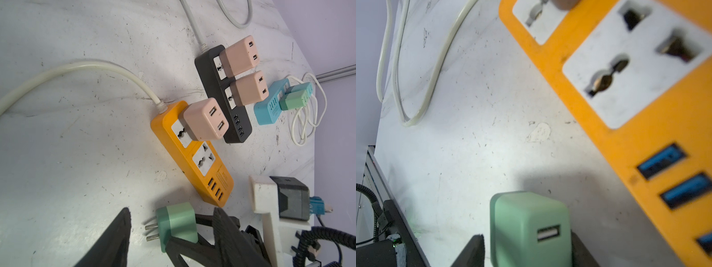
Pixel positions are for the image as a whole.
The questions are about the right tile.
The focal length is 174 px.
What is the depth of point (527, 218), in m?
0.07
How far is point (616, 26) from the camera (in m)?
0.06
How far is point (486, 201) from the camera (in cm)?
14.5
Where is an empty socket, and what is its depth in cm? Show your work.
Position in the image: (637, 63)
Edges: (606, 15), (668, 89)
Size in pixels = sqrt((668 - 606)^2 + (89 - 15)^2) = 97 px
Real size ≈ 3.4 cm
Distance = focal length * real size / size in pixels = 174 * 3.4 / 97 = 6.1 cm
